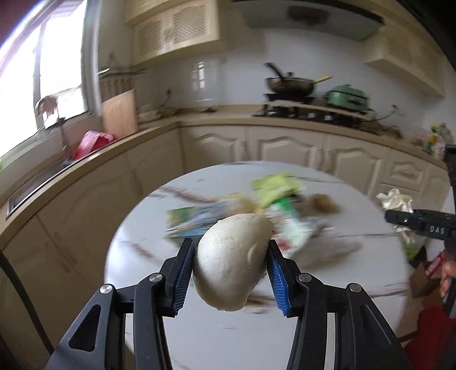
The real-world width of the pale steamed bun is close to 4.5 cm.
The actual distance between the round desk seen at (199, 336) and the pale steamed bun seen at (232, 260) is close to 11.8 cm.
